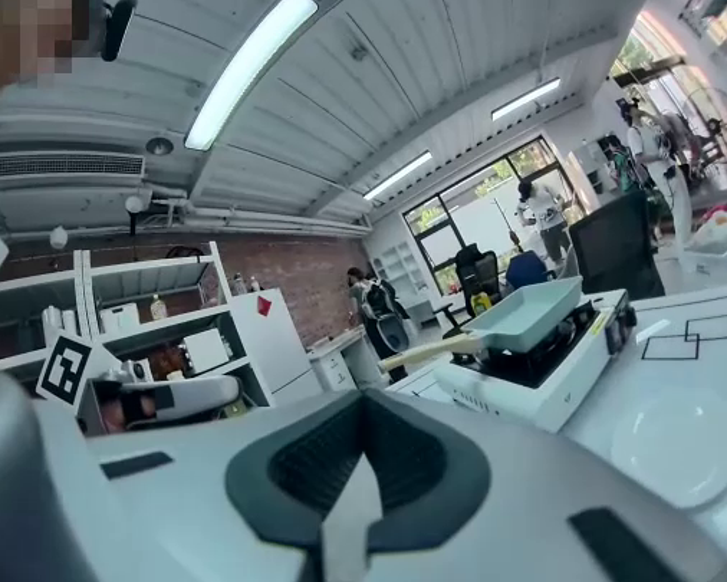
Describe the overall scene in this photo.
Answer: A gripper's dark jaws reach into a bright, workshop-like room with a white ceiling, a brick wall and large windows. A pale green pan rests on a portable stove on a white table to the right, with white shelves and cabinets on the left. Several people are standing in the background among office chairs.
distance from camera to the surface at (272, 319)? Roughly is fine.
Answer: 1.8m
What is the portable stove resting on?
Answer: A white table
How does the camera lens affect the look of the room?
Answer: The wide-angle lens makes the room look curved and tilted.
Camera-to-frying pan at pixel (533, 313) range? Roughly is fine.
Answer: 0.4m
